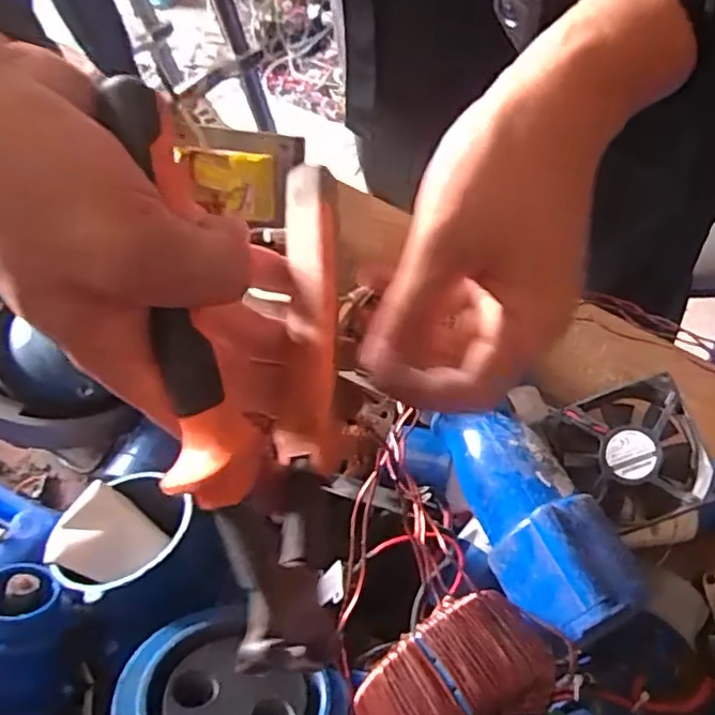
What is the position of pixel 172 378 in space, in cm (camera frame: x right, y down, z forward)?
(-5.4, 0.8, 21.0)

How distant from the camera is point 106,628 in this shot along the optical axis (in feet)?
1.19

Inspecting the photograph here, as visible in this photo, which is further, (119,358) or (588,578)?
(588,578)

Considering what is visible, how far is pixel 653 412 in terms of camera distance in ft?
1.14

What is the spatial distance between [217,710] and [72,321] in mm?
179

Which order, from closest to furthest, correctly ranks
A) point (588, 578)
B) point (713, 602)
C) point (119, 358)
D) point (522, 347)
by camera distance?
point (119, 358)
point (522, 347)
point (588, 578)
point (713, 602)

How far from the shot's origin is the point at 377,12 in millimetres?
497

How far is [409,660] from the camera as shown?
0.776ft

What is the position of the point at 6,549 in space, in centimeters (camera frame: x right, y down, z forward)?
(-16.9, 9.8, 34.5)

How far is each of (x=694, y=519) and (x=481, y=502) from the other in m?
0.14

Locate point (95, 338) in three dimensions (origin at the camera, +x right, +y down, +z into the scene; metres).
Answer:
(-0.071, -0.004, 0.199)

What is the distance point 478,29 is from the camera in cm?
44.2

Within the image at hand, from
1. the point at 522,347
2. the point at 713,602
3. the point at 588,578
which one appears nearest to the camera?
the point at 522,347

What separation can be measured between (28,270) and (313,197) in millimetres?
123

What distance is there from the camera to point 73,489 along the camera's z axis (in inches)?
17.76

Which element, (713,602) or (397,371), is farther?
(713,602)

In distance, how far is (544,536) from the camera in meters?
0.28

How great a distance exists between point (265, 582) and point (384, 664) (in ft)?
0.23

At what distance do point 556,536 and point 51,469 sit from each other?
13.38 inches

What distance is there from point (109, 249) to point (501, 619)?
196 millimetres

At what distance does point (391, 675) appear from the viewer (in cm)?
24.0

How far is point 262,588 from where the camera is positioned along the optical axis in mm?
210
